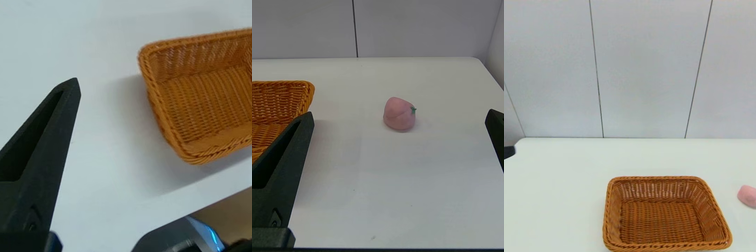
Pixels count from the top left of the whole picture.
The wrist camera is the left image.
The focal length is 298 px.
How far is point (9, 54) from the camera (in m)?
0.462
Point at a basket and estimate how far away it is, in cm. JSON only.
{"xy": [215, 91], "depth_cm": 57.8}
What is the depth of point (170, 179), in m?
0.477
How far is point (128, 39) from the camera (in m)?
0.561
